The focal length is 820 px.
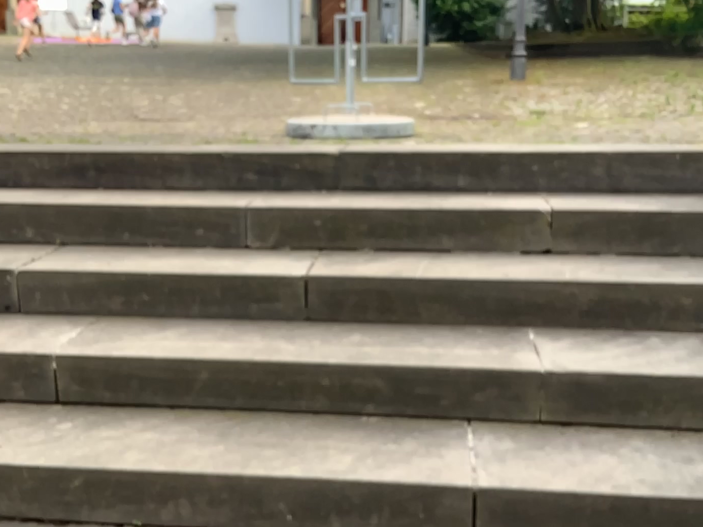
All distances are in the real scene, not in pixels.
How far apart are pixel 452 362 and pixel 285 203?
927 mm

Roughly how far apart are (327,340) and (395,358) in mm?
237

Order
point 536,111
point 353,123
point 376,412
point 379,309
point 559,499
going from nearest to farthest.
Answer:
point 559,499 → point 376,412 → point 379,309 → point 353,123 → point 536,111

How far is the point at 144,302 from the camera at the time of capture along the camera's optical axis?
2.51 m

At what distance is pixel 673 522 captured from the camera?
1.78m

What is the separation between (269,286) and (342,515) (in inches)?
33.7

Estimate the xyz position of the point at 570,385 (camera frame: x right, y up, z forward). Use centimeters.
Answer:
(55, -31, 206)

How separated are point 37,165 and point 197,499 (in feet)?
5.58

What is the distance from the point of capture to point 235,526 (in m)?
1.87

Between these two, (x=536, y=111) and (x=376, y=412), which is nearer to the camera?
(x=376, y=412)

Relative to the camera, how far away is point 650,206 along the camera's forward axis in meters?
2.62

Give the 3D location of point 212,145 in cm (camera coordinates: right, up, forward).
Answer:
(-52, 44, 305)

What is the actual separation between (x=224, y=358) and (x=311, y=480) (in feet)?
1.54

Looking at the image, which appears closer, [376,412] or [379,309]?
[376,412]

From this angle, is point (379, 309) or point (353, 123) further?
point (353, 123)

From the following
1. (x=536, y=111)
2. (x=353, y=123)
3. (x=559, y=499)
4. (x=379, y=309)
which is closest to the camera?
(x=559, y=499)

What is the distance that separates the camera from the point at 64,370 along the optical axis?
2225mm

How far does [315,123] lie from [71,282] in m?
1.26

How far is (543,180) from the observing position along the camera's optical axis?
2.75 metres

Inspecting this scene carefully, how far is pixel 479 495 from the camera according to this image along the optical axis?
183 centimetres

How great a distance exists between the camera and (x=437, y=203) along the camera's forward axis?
2695 mm

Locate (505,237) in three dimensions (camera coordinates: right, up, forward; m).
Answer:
(0.48, 0.08, 2.57)

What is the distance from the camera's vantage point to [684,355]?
86.4 inches
